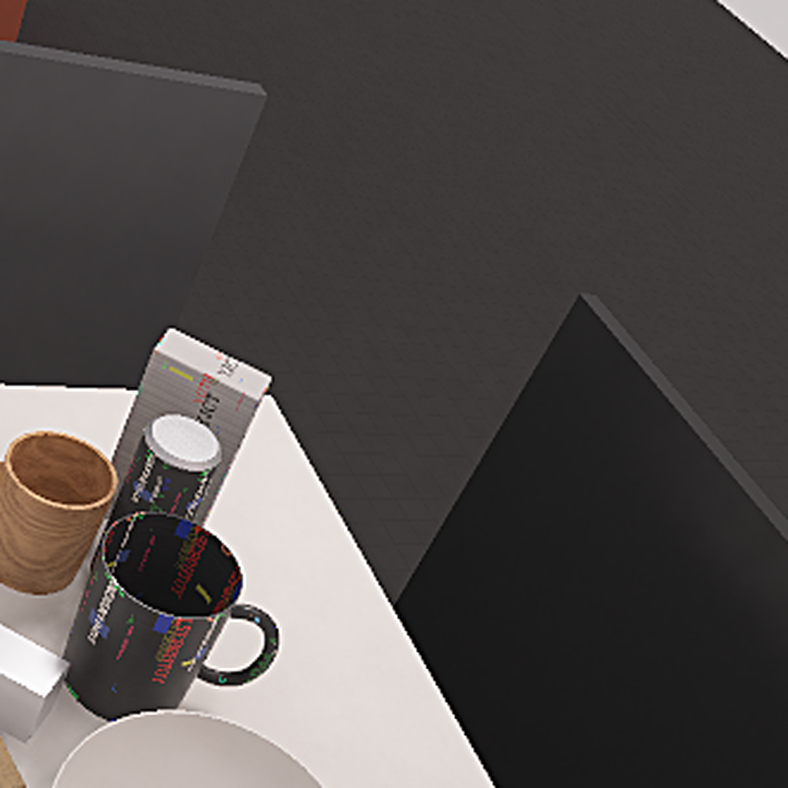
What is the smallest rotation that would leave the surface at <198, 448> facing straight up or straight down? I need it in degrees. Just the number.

1

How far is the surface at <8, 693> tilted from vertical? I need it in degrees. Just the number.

1

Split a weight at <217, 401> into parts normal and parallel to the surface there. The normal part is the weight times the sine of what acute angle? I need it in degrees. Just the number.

0

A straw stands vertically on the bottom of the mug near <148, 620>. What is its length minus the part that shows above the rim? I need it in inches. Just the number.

4

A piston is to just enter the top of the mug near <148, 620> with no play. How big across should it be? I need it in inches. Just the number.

3

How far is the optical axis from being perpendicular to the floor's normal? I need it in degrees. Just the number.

31

